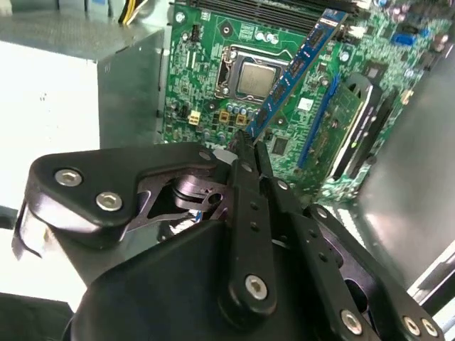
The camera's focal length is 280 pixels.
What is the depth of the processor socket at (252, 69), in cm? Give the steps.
Actual size ≈ 4.9 cm
Edge pixels: (246, 100), (257, 50)
Size in the image = √((257 - 246)² + (100 - 50)²) = 51 px
Distance from the camera = focal length × actual size / size in the image = 280 × 4.9 / 51 = 26.9 cm
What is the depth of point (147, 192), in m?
0.098
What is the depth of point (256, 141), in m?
0.168
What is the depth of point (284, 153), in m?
0.323
